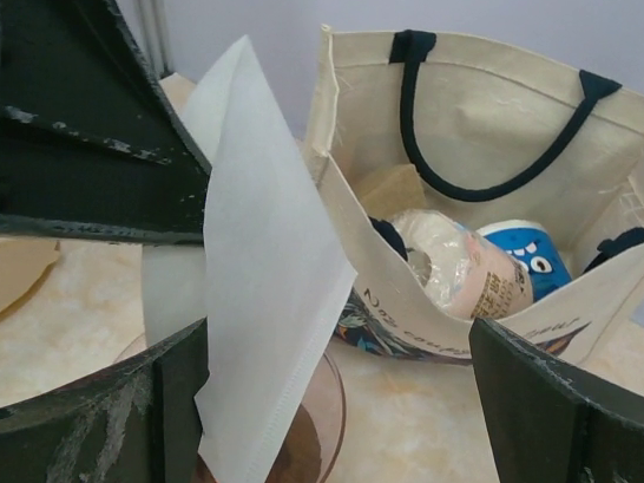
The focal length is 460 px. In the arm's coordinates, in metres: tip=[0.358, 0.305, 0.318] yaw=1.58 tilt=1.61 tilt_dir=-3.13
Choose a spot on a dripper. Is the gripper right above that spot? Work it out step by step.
Dripper: at (314, 448)
Going straight down, the gripper lands at: (309, 481)
Gap right in the picture ≈ 0.001 m
Gap up in the picture ≈ 0.020 m
Picture right, in the arm's axes = (cos(yaw), sin(yaw)) = (cos(1.58), sin(1.58)) = (-0.009, 1.000)
Picture up, in the arm's axes = (-sin(yaw), cos(yaw)) = (-1.000, -0.009)
Move = gap right · picture right + gap up · picture up = 0.001 · (-0.009, 1.000) + 0.020 · (-1.000, -0.009) = (-0.020, 0.001) m
Target = tip + move = (0.358, 0.305) + (-0.020, 0.001) = (0.338, 0.306) m
Distance to move = √((-0.020)² + 0.001²) = 0.02002 m
Lined up (within 0.02 m)? 0.02002 ≥ 0.02, so no
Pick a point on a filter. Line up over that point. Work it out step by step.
Filter: at (257, 320)
Going straight down, the gripper lands at: (309, 481)
Gap right in the picture ≈ -0.028 m
Gap up in the picture ≈ 0.000 m
Picture right, in the arm's axes = (cos(yaw), sin(yaw)) = (cos(1.58), sin(1.58)) = (-0.009, 1.000)
Picture up, in the arm's axes = (-sin(yaw), cos(yaw)) = (-1.000, -0.009)
Move = gap right · picture right + gap up · picture up = -0.028 · (-0.009, 1.000) + 0.000 · (-1.000, -0.009) = (0.000, -0.028) m
Target = tip + move = (0.358, 0.305) + (0.000, -0.028) = (0.358, 0.277) m
Distance to move = √(0.000² + (-0.028)²) = 0.028 m
Lined up already (within 0.02 m)? 0.028 ≥ 0.02, so no
